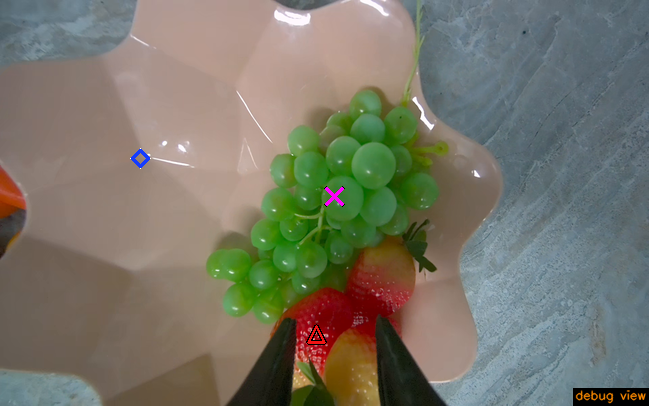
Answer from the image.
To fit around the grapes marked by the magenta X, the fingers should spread 1.8 centimeters.
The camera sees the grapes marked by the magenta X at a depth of 9.7 centimeters.
